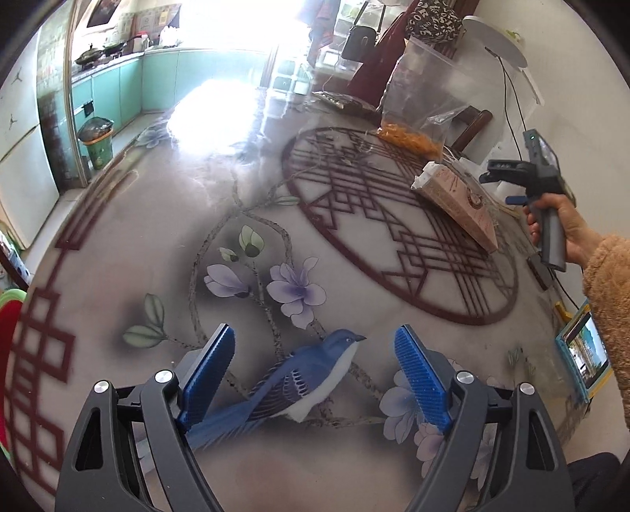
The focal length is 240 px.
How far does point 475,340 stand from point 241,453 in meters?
0.224

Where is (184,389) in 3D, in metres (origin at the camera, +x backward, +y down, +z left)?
(-0.067, 0.043, 0.045)

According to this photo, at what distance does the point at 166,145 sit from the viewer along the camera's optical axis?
247 mm

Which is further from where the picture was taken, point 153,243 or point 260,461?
point 153,243

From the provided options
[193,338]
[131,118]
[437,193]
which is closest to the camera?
[193,338]

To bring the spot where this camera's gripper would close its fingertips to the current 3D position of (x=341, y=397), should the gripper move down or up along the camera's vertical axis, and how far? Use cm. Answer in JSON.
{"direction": "down", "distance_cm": 4.9}

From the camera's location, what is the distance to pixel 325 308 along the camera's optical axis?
17.5 cm

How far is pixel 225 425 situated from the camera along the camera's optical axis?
0.354 ft

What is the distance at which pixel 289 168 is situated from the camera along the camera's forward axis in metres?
0.274

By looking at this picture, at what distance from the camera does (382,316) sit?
0.604 feet

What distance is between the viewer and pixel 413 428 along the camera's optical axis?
132 millimetres

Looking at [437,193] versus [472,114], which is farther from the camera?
[472,114]

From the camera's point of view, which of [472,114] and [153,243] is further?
[472,114]

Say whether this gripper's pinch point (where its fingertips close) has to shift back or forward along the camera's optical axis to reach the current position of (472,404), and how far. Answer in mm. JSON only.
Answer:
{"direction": "back", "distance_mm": 75}

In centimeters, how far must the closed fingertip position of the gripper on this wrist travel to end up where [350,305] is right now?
5.8

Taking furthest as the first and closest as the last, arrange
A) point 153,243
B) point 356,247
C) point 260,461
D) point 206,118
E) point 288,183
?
point 206,118 > point 288,183 > point 356,247 > point 153,243 > point 260,461

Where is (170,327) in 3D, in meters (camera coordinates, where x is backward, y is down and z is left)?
(-0.132, 0.040, 0.093)

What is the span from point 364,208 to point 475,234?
18.2cm

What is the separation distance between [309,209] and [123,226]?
18.0 cm

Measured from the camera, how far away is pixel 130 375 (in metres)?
0.104

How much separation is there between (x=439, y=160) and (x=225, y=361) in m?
0.568

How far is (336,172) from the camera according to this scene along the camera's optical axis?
300 millimetres

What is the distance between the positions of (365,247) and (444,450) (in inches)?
7.67

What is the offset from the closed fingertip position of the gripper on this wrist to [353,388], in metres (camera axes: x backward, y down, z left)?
(-0.013, 0.046, -0.025)

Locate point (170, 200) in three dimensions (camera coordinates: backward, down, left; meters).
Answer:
(-0.194, -0.061, 0.138)

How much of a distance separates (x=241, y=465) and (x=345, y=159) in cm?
36.8

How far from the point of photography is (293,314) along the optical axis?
164mm
